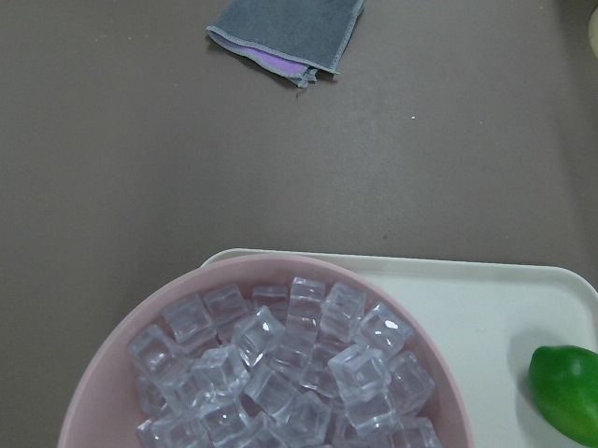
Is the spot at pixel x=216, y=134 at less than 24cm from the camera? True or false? false
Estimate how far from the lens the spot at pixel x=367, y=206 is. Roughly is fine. 36cm
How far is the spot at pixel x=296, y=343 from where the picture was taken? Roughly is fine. 25cm
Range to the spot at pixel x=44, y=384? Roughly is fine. 31cm
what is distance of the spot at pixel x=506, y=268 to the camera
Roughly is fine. 34cm
